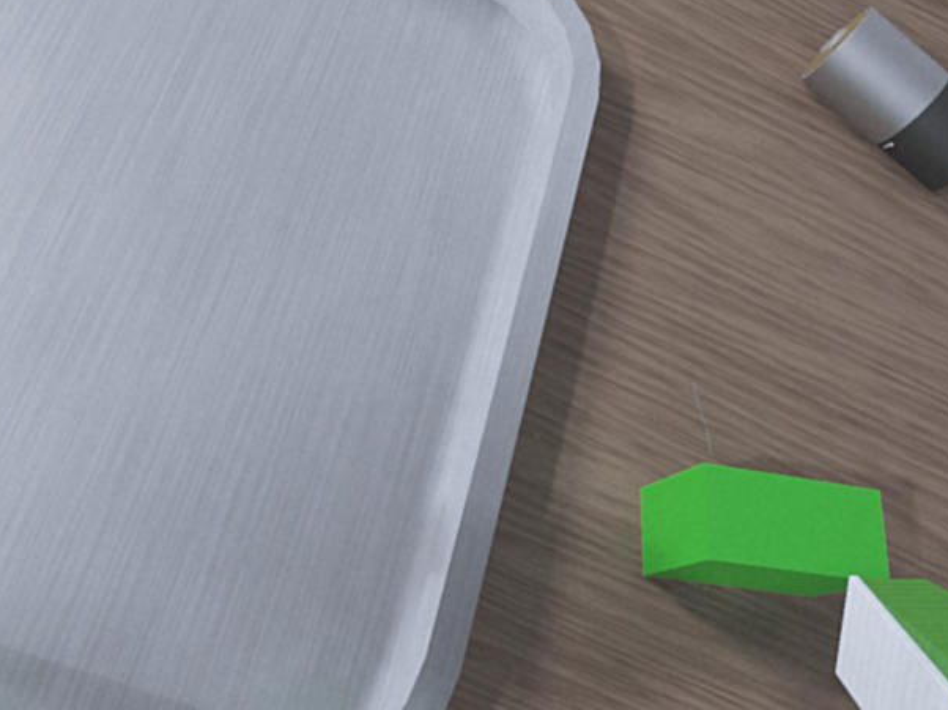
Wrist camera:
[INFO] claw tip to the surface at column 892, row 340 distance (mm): 218
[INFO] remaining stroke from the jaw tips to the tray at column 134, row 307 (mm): 111
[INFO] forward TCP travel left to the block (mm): 96
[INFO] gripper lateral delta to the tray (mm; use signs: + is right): -54
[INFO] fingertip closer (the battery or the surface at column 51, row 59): surface at column 51, row 59
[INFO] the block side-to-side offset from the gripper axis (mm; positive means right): 80
